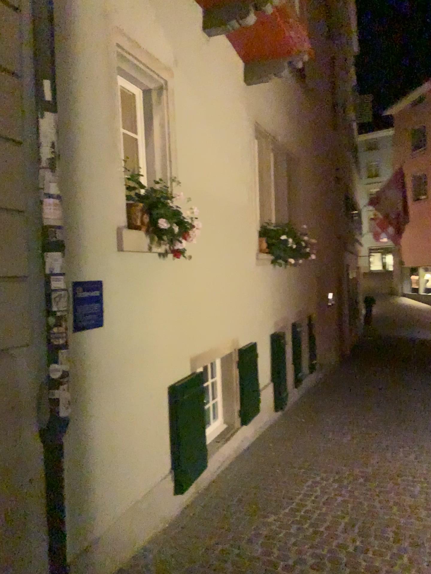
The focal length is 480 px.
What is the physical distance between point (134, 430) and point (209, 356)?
1.45 metres

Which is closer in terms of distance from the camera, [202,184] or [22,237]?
[22,237]

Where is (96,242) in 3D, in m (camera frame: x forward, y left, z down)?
(2.80, 0.69, -0.23)

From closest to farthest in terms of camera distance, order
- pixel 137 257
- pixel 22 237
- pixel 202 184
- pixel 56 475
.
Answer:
pixel 22 237 < pixel 56 475 < pixel 137 257 < pixel 202 184

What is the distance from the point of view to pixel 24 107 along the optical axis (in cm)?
222

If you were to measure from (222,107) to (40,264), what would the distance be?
3.17m

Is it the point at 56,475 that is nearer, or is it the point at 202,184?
the point at 56,475

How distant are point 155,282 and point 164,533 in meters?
1.74

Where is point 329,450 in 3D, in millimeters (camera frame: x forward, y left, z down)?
(4910, -1181, 1740)

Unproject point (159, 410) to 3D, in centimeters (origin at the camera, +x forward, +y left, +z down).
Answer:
(344, 40, 93)

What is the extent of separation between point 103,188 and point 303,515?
2.74 m

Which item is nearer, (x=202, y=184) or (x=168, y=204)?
(x=168, y=204)

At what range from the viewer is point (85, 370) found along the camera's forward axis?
2.67m

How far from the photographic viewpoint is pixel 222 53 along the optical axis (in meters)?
4.82

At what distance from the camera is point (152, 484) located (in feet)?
10.9

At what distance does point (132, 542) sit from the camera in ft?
9.93

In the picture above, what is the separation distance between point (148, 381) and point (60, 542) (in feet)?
3.71

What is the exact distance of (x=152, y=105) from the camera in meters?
3.58

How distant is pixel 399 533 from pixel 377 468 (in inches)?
46.0

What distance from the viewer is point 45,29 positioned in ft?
7.77

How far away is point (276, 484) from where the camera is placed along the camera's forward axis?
4.13 m

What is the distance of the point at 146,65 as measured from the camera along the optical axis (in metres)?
3.40

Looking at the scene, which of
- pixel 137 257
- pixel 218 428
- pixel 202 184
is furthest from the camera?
pixel 218 428
